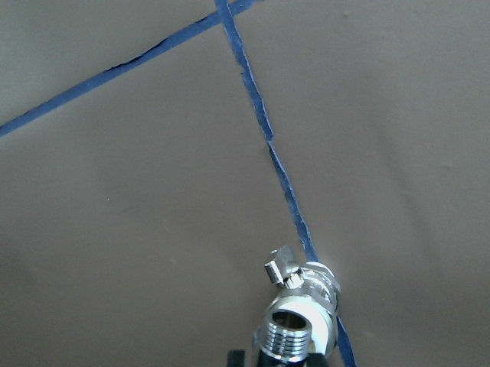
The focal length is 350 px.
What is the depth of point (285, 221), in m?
0.272
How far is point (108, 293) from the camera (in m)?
0.322
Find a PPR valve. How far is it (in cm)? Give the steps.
Pixel: (298, 328)
Endpoints: (272, 302), (336, 311)
Size in pixels = sqrt((336 - 272)^2 + (311 - 302)^2) = 65 px
Actual size ≈ 3.7 cm
Distance from the camera = focal length * actual size / size in pixels = 350 * 3.7 / 65 = 19.9 cm
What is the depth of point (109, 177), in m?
0.311
